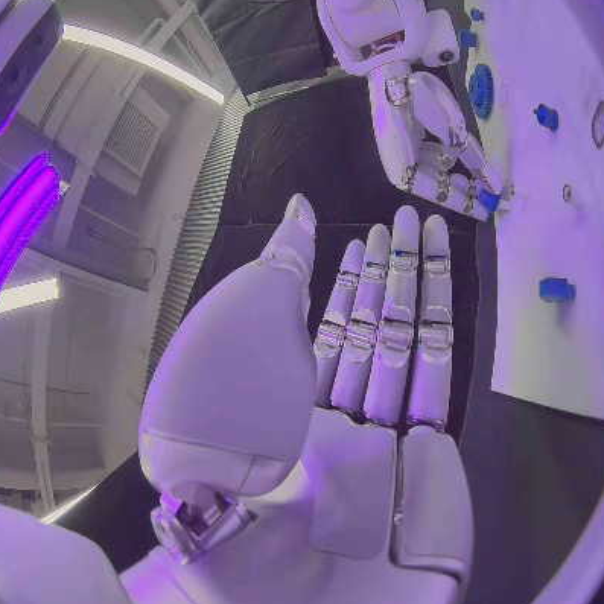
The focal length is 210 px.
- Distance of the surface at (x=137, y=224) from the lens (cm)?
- It's 132.2 centimeters away.
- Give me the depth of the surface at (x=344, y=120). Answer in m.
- Around 0.838 meters.
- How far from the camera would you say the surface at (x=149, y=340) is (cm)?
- Approximately 131.9 centimeters.
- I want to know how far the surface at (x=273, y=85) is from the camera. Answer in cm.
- Somewhere near 109.2 centimeters.
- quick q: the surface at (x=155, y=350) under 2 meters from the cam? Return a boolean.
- true
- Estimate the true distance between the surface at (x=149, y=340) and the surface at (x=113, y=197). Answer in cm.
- 97.3 centimeters
